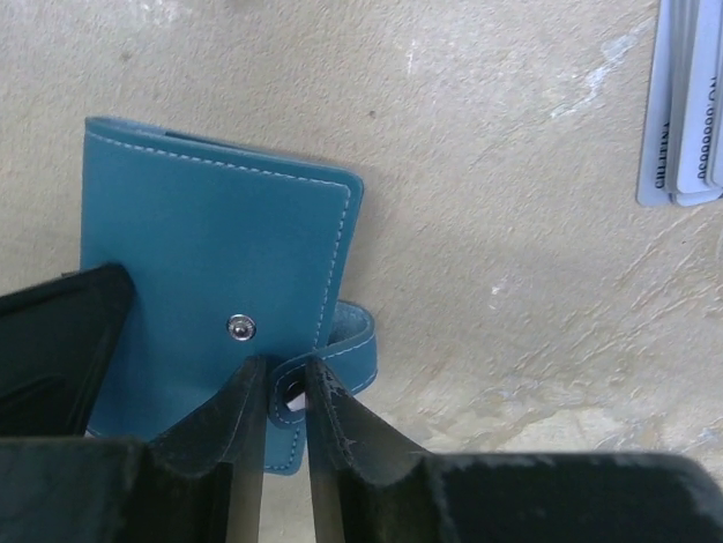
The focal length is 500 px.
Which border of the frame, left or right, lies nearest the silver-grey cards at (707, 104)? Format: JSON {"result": "right"}
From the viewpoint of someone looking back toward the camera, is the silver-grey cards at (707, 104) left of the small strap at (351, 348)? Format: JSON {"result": "yes"}
